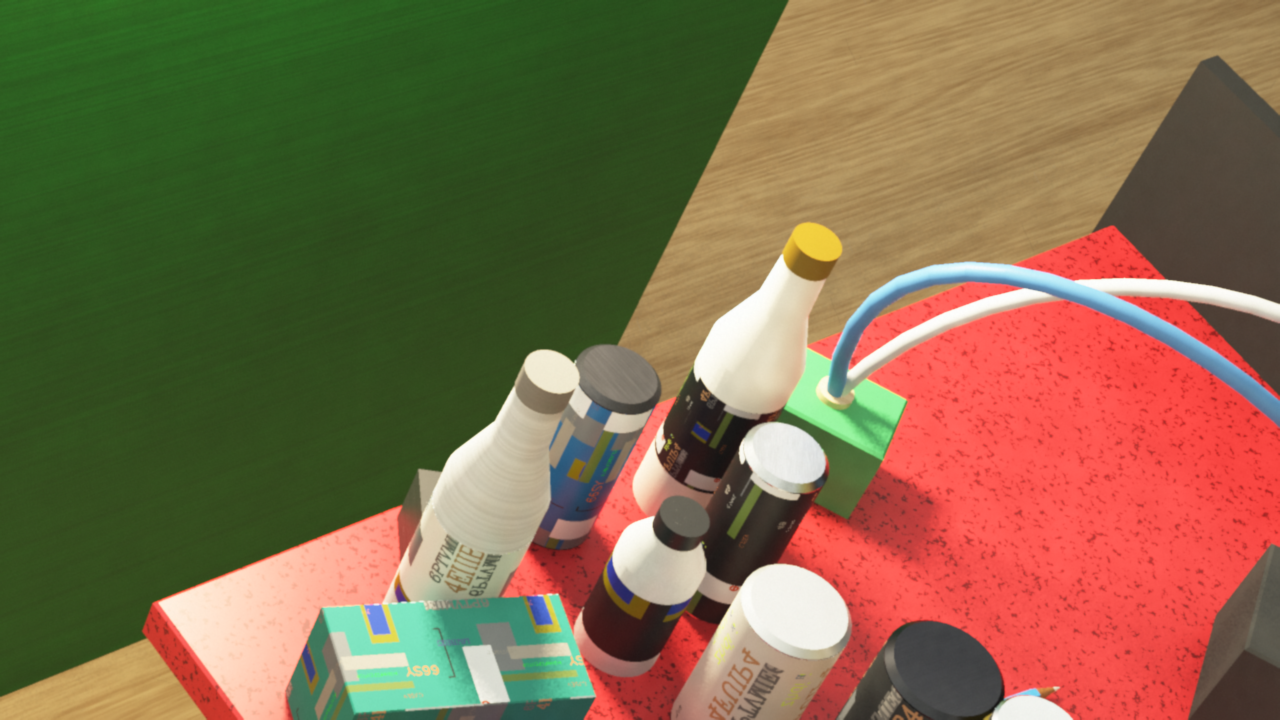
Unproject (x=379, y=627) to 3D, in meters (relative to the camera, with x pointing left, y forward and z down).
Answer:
(0.140, 1.586, 0.143)

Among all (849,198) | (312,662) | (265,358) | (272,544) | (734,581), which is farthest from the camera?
(849,198)

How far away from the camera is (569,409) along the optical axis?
170.1 cm

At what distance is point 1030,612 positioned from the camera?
187.8 cm

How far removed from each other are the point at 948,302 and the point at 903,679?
47.0cm

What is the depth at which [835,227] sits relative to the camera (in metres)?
3.19

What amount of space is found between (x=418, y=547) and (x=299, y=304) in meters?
0.66

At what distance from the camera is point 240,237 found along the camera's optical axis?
83.76 inches

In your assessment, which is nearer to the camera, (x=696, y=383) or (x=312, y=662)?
(x=312, y=662)

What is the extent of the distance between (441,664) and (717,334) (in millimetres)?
279

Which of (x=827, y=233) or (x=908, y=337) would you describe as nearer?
(x=827, y=233)

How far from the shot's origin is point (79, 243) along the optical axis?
2.00m

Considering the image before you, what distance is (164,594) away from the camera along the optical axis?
8.103 ft

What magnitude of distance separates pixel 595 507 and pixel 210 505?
2.395ft

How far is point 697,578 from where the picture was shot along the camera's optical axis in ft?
5.51

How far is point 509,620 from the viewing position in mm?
1620

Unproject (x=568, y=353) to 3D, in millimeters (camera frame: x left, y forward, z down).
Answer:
(63, 2624, -6)
